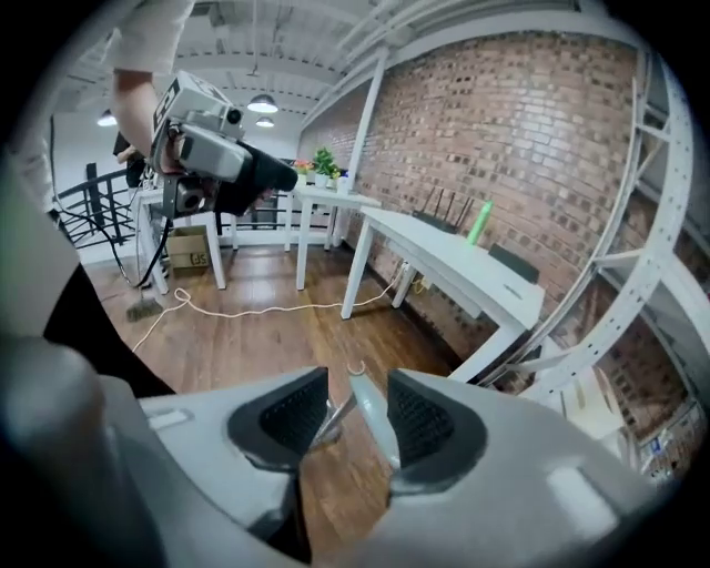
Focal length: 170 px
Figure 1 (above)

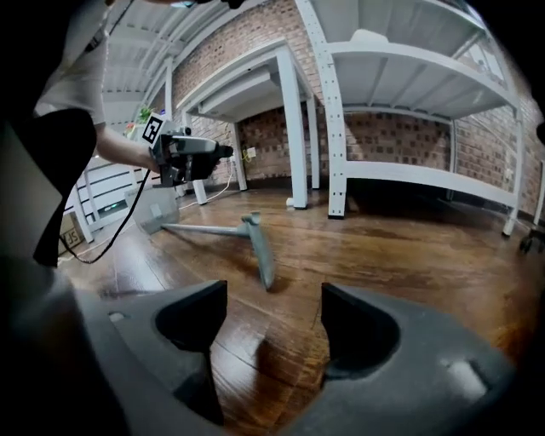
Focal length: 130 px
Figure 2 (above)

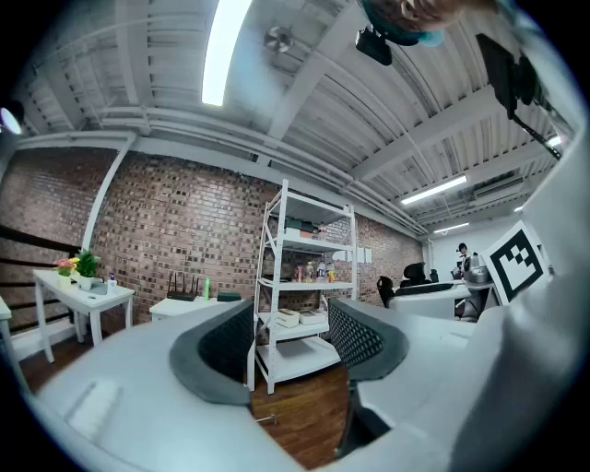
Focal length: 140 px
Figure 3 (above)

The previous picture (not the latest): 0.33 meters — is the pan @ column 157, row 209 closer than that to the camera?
nope
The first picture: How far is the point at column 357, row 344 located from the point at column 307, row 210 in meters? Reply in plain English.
That's roughly 0.907 meters.
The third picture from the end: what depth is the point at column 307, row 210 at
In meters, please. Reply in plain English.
I'd estimate 0.979 meters.
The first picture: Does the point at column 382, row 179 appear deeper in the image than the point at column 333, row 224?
nope
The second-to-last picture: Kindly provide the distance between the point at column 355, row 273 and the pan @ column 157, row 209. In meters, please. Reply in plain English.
About 0.771 meters.
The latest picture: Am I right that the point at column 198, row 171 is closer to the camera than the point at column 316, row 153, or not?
yep
